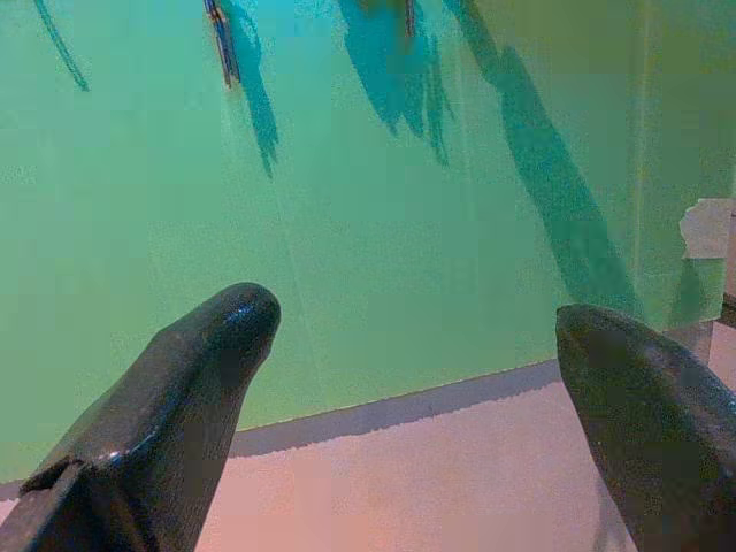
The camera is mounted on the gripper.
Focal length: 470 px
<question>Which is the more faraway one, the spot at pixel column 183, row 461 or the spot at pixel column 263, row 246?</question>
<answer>spot at pixel column 263, row 246</answer>
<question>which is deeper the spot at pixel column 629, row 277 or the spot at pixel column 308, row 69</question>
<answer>spot at pixel column 629, row 277</answer>
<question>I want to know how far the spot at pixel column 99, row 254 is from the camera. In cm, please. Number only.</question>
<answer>25.8</answer>
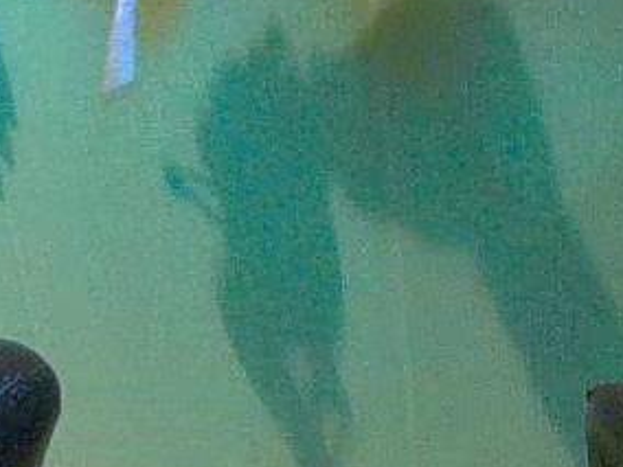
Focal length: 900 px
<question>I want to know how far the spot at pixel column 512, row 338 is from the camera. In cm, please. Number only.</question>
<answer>31.4</answer>
